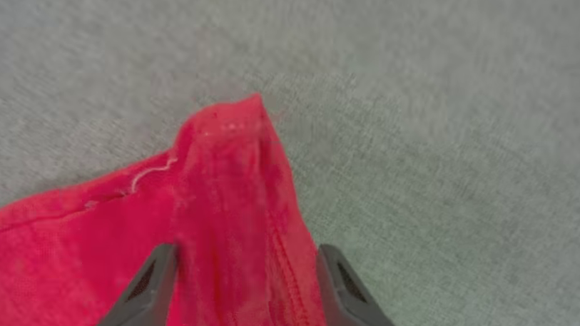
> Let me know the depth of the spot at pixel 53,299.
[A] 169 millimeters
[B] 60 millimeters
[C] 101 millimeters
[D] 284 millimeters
C
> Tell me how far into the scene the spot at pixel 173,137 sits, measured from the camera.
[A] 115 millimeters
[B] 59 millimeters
A
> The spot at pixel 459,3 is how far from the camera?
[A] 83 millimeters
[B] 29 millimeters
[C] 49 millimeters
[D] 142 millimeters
D
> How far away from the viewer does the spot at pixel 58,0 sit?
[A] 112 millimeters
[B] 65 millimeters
A
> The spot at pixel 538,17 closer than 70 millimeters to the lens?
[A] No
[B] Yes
A
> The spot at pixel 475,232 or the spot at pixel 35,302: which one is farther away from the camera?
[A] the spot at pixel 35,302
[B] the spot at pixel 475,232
B
